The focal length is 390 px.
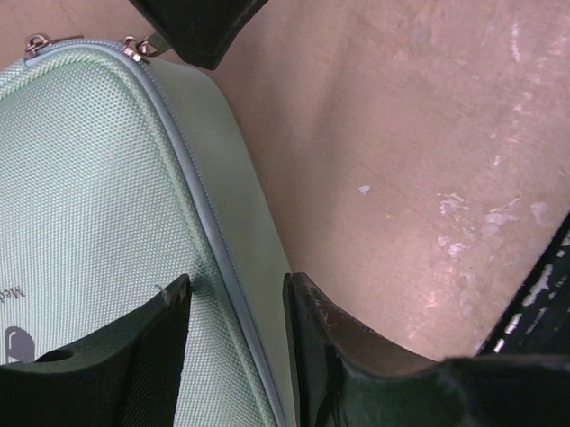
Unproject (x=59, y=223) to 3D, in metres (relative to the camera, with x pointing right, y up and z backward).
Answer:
(-0.095, -0.004, -0.157)

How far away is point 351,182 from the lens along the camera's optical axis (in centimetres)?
22.0

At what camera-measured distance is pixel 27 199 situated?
158mm

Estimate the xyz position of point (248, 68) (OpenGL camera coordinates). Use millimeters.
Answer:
(-21, 82, -218)

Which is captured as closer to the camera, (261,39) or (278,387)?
(278,387)

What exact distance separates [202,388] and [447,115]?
0.576 ft

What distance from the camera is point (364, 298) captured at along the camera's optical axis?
0.23m

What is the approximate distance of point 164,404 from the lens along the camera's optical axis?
0.319 feet

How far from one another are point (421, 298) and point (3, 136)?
0.23m

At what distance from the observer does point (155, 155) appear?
141 mm

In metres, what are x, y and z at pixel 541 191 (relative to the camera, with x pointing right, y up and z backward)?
(0.130, 0.011, -0.201)

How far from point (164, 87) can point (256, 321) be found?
9.9cm

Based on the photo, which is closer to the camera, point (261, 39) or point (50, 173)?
point (50, 173)

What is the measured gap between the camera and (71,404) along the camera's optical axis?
0.168ft

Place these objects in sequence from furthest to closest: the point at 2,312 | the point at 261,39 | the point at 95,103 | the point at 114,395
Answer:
1. the point at 261,39
2. the point at 2,312
3. the point at 95,103
4. the point at 114,395

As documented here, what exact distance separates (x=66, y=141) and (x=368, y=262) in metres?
0.17

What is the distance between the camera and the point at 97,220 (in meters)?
0.15

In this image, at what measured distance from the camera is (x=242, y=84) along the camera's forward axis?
0.723 ft

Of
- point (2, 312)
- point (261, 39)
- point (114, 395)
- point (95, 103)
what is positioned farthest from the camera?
point (261, 39)

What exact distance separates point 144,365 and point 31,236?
11.7 cm

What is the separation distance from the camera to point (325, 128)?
216mm

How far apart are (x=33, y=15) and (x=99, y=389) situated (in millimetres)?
270

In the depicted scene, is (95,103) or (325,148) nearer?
(95,103)
